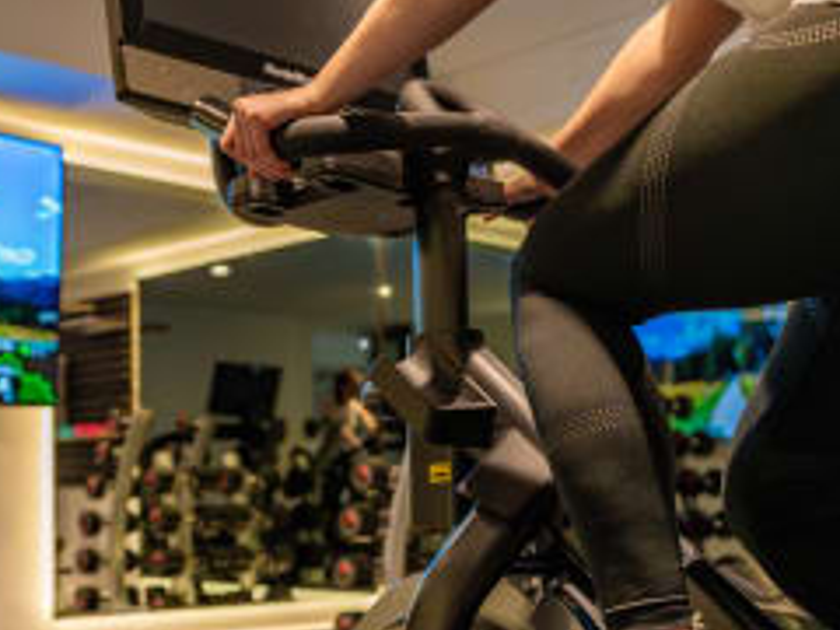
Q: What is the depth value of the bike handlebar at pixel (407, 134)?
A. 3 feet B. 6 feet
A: B
